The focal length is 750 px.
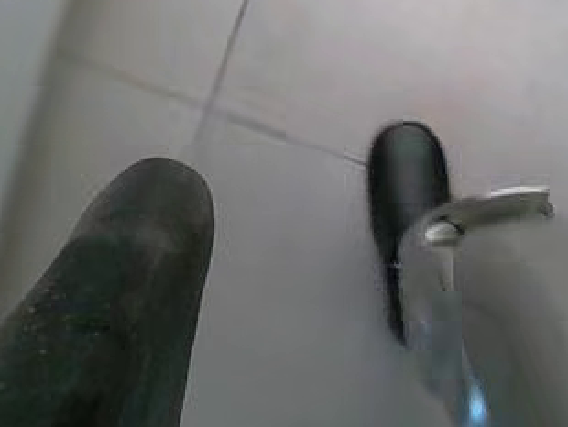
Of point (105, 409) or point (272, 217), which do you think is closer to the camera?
point (105, 409)

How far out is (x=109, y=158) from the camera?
644 mm

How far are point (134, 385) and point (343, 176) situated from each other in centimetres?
56.8

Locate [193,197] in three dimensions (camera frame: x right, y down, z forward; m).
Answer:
(-0.011, -0.002, 0.097)

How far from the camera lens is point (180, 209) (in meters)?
0.091

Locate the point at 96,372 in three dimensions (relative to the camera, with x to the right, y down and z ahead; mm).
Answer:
(-15, 13, 62)

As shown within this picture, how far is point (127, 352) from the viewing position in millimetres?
65

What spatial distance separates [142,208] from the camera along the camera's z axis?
0.086m

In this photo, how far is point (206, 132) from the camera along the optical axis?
631mm

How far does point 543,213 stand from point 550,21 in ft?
1.145

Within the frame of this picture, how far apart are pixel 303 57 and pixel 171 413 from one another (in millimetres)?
554

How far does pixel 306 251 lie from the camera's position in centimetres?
64.1

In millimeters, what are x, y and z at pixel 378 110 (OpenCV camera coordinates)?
(79, -86, 617)

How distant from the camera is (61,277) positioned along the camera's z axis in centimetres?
7.2

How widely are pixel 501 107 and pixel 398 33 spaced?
105 mm

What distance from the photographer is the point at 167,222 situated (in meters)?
0.085

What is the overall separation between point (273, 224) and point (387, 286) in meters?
0.110

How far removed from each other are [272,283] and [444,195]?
164mm

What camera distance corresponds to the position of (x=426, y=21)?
1.967 ft
